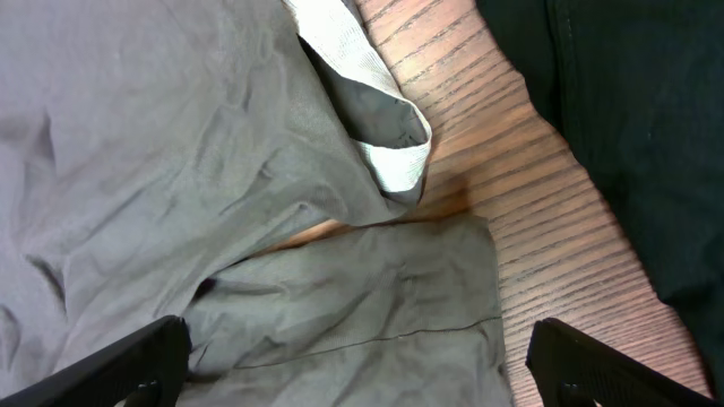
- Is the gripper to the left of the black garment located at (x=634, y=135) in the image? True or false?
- true
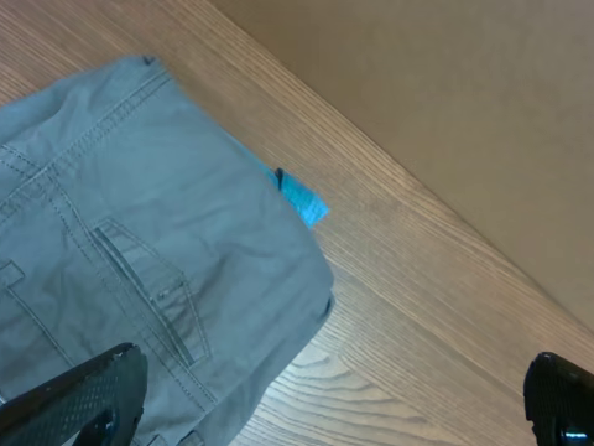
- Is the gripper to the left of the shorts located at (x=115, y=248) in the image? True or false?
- false
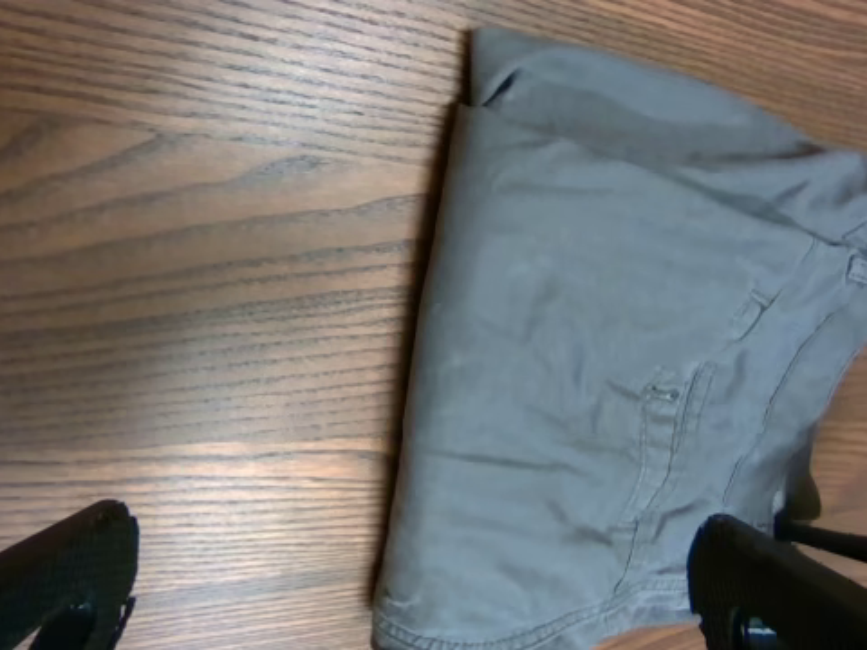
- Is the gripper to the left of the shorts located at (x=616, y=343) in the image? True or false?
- true
